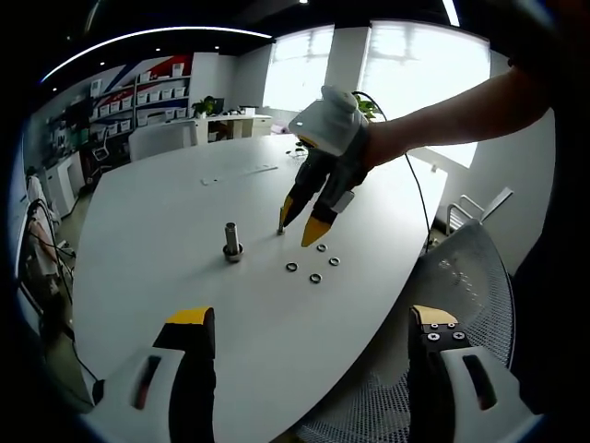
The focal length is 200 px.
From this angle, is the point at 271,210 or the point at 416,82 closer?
the point at 271,210

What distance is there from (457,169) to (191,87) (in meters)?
6.17

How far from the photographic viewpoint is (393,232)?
18.16 inches

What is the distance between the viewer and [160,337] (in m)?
0.06

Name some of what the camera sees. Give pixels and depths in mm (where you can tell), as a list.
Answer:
- thin upright bolt (281, 226)
- large upright bolt (232, 242): 296 mm

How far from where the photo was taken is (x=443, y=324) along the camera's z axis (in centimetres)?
7.3

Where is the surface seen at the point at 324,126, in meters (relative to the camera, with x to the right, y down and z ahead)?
(0.019, -0.101, 0.181)

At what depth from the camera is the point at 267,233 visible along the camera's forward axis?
391mm

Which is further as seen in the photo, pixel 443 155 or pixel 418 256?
pixel 443 155

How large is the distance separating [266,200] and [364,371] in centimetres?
43.6

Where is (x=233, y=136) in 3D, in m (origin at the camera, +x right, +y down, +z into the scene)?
(-1.431, -1.791, 3.419)

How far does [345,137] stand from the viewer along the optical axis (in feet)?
0.62

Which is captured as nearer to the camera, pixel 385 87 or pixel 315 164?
pixel 315 164

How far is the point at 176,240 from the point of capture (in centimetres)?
32.7

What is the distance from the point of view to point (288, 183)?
617 mm

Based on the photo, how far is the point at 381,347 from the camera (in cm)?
21.8

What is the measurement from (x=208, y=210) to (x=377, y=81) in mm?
2990

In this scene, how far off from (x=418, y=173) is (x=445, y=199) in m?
1.46
